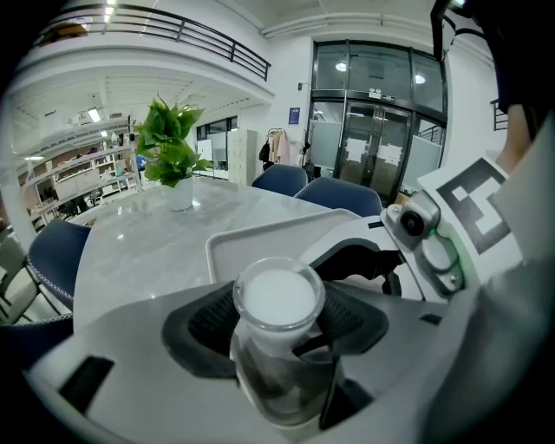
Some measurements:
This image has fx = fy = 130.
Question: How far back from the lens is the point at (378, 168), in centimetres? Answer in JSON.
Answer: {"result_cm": 267.6}

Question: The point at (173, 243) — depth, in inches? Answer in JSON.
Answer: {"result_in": 9.3}

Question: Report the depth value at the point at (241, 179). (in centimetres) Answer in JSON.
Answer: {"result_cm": 410.1}

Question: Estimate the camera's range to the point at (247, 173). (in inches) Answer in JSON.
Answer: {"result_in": 155.2}

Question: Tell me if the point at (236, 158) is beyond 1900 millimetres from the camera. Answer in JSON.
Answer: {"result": true}

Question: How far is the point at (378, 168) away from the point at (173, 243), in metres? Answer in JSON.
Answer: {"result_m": 3.919}

